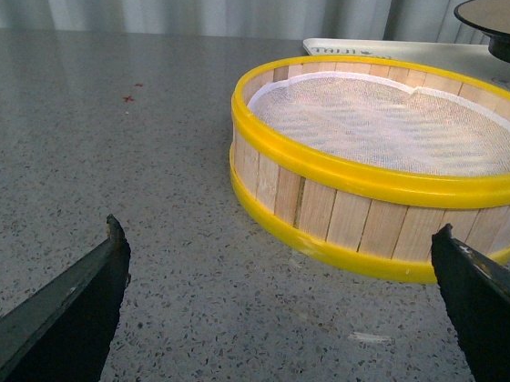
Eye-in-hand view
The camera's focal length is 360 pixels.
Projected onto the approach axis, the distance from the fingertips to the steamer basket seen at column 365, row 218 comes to seven centimetres.
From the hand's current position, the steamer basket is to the right.
